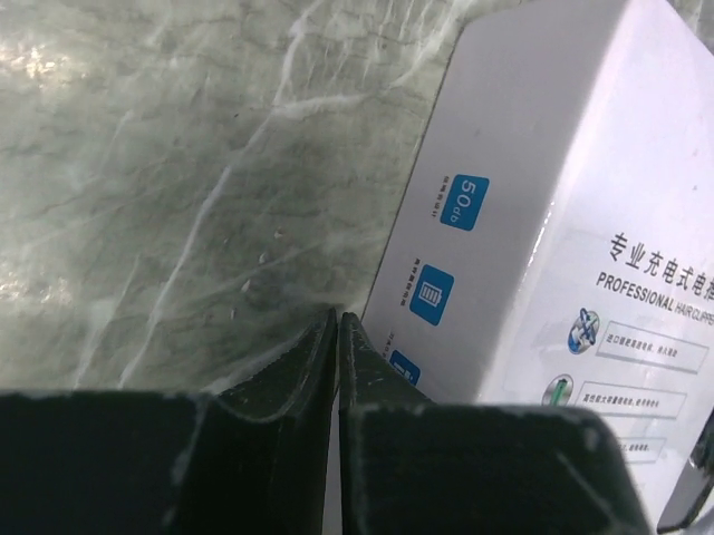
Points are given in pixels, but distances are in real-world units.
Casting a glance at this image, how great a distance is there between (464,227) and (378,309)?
44 mm

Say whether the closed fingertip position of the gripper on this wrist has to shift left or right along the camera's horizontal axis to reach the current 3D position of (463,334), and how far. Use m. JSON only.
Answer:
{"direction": "right", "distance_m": 0.036}

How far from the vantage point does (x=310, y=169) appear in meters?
0.137

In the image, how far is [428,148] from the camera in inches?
5.83

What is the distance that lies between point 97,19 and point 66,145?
0.100ft

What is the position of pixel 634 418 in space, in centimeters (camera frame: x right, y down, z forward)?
(10.0, 5.3, 15.5)

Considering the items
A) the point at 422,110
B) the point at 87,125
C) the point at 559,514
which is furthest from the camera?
the point at 422,110

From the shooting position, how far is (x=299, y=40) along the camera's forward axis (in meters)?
0.124

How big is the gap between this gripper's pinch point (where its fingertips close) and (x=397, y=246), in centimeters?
3.3

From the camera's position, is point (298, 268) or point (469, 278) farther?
point (298, 268)

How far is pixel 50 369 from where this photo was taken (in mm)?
118

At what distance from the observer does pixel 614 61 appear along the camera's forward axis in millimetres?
103

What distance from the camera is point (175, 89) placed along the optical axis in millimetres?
113

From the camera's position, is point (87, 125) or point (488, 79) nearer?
point (87, 125)

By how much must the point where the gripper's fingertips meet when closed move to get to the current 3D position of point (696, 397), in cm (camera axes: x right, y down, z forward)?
(14.3, 3.3, 2.4)

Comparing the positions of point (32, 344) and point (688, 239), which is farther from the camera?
point (688, 239)

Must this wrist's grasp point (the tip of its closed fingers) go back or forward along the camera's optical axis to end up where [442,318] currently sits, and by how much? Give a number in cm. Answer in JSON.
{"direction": "back", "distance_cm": 2.1}

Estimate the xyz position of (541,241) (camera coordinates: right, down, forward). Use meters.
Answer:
(0.047, -0.007, 0.110)

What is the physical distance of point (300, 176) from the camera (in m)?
0.136

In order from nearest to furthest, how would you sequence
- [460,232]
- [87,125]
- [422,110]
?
[87,125] → [460,232] → [422,110]

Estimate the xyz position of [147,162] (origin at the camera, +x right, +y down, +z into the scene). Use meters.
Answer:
(-0.055, -0.029, 0.115)

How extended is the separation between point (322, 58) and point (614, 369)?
5.27 inches

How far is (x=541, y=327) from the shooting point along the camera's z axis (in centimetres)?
11.9

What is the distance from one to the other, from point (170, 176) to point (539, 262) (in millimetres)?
101

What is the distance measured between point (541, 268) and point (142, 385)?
4.69 inches

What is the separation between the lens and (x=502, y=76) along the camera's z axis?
126 millimetres

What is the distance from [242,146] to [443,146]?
0.208 ft
